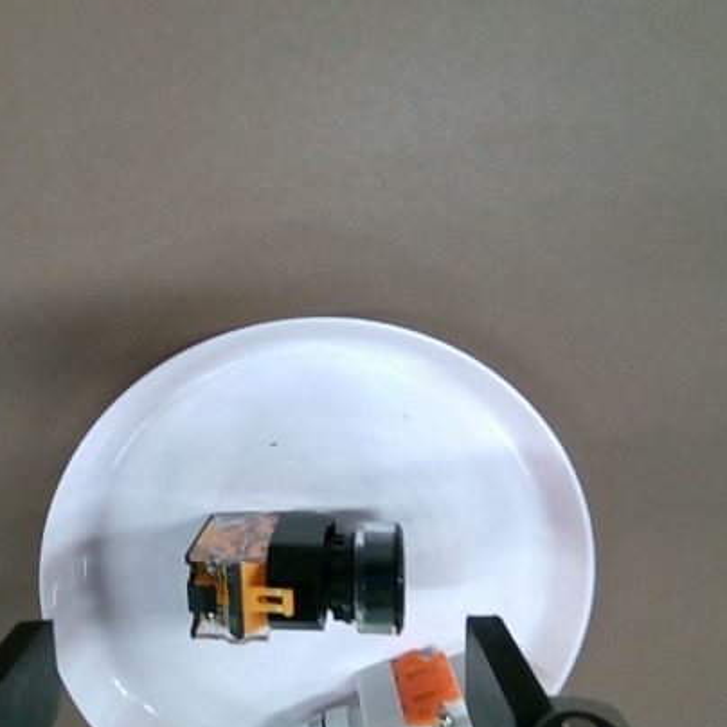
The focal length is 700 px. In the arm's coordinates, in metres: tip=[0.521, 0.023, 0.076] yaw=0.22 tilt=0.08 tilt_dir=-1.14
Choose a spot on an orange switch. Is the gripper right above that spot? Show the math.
Orange switch: at (294, 578)
Going straight down, the gripper lands at: (266, 533)
Offset right in the picture: about 0.008 m
Offset up in the picture: about -0.009 m
Picture right, in the arm's axes = (cos(yaw), sin(yaw)) = (cos(0.22), sin(0.22)) = (0.976, 0.218)
Picture up, in the arm's axes = (-sin(yaw), cos(yaw)) = (-0.218, 0.976)
Move = offset right * picture right + offset up * picture up = 0.008 * (0.976, 0.218) + (-0.009) * (-0.218, 0.976) = (0.010, -0.007) m
Target = tip + move = (0.521, 0.023) + (0.010, -0.007) = (0.531, 0.016) m
Length of the move = sqrt(0.010^2 + (-0.007)^2) = 0.012 m
Lined up (within 0.02 m)? 0.012 < 0.02, so yes
